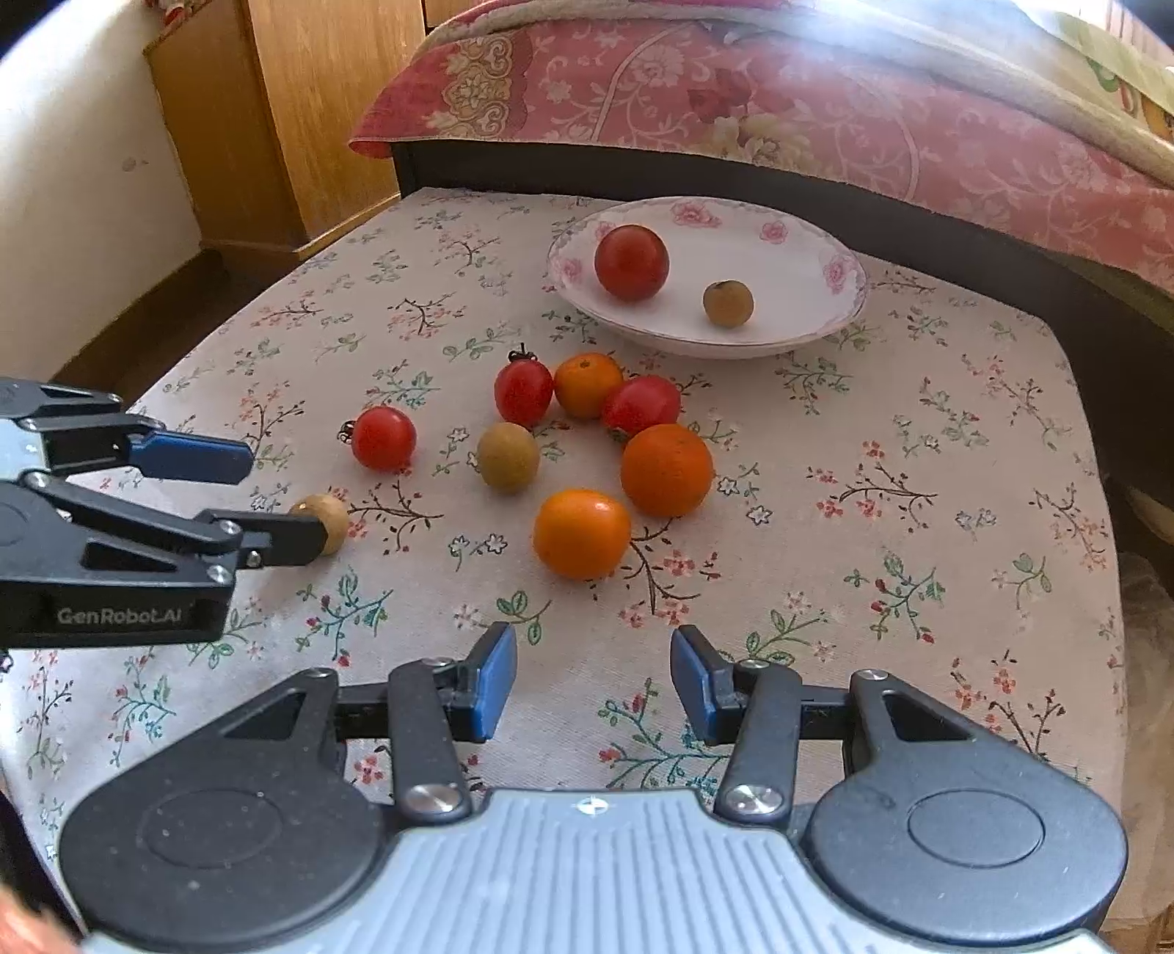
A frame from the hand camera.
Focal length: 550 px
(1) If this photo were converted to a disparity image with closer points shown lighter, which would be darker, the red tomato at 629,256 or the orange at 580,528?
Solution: The red tomato.
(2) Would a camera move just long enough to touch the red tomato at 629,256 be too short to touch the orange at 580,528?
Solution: No.
